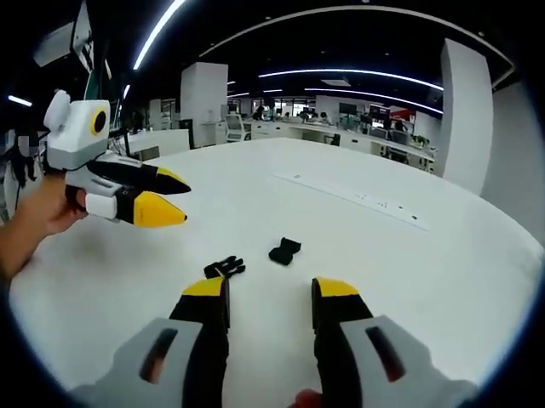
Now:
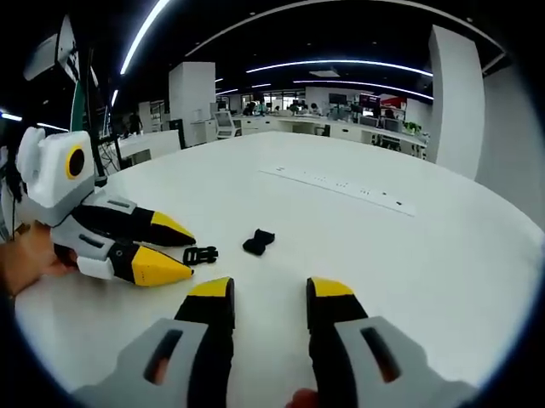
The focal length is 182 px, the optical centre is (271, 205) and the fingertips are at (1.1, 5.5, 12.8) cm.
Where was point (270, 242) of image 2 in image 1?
[296, 251]
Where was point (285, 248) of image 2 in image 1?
[309, 257]
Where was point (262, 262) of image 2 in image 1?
[289, 272]
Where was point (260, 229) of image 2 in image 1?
[285, 238]
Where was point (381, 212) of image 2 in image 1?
[397, 225]
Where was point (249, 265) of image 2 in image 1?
[276, 276]
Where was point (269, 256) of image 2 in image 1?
[295, 265]
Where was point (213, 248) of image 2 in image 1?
[233, 258]
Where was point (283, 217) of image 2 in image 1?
[300, 224]
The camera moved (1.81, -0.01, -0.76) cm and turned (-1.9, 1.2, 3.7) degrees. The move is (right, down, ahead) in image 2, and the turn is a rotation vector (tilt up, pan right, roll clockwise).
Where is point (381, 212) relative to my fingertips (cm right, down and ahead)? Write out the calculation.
In image 1: (397, 225)
Lens distortion: too large to triangulate
Estimated depth ≈ 22.3 cm
Right of the camera ≈ 15.6 cm
Down from the camera ≈ 0.9 cm
Offset = (right, down, depth) - fingertips = (15.6, 0.9, 22.3) - (1.1, 5.5, 12.8) = (14.5, -4.6, 9.5) cm
If I closed now, would that point be between the fingertips? no
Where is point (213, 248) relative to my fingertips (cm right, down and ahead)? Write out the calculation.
In image 1: (233, 258)
Lens distortion: too large to triangulate
Estimated depth ≈ 16.7 cm
Right of the camera ≈ -5.7 cm
Down from the camera ≈ 4.2 cm
Offset = (right, down, depth) - fingertips = (-5.7, 4.2, 16.7) - (1.1, 5.5, 12.8) = (-6.8, -1.3, 3.9) cm
If I closed now, would that point be between the fingertips? no
